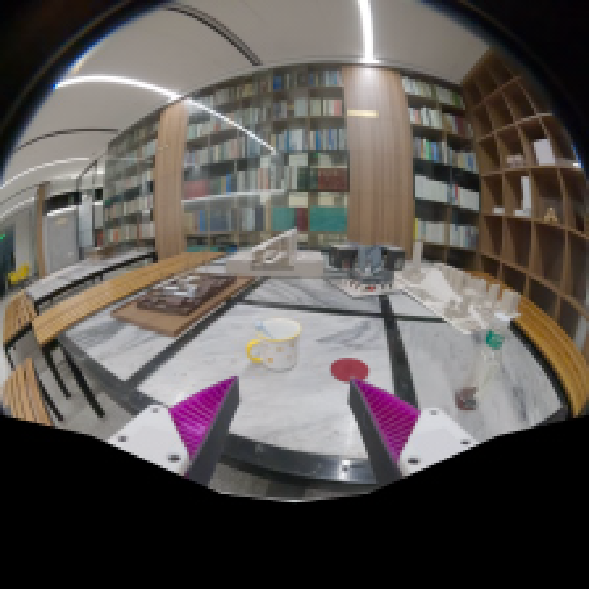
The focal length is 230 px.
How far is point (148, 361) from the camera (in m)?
0.493
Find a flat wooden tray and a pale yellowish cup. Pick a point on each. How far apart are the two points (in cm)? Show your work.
Flat wooden tray: at (185, 298), depth ~ 77.3 cm
Pale yellowish cup: at (272, 343), depth ~ 47.3 cm
Difference in the image plane ~ 36.2 cm
Depth difference = 77.3 - 47.3 = 30.0 cm
Distance = sqrt(difference in the image plane**2 + depth difference**2) = sqrt(36.2**2 + 30.0**2) = 47.0 cm
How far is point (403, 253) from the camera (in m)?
0.931
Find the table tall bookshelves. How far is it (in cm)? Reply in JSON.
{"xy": [277, 164], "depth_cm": 238.7}
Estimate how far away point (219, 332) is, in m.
0.662
